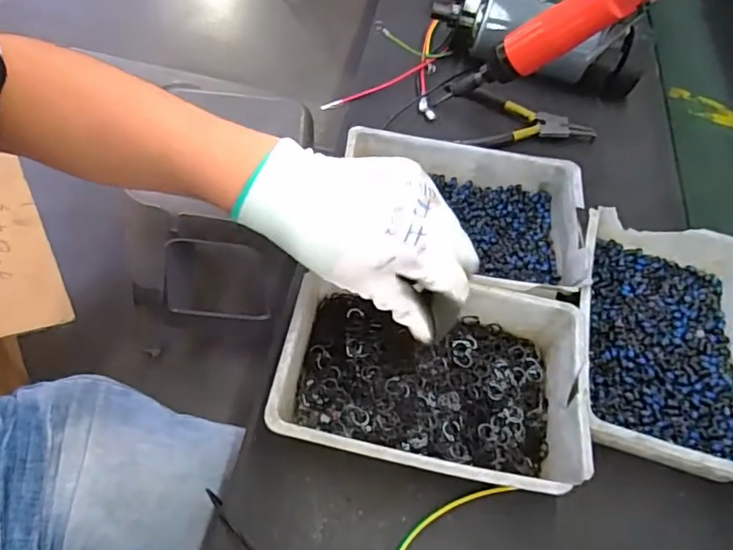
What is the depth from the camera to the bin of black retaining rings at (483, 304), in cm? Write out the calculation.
Edge pixels: (282, 345), (587, 407)
True span parallel to the image plane ~ 22.2 cm
Span in pixels = sqrt((587 - 282)**2 + (407 - 345)**2) = 311 px
Focal length ~ 560 px
Depth = focal length * true span / span in pixels = 560 * 22.2 / 311 = 40.0 cm
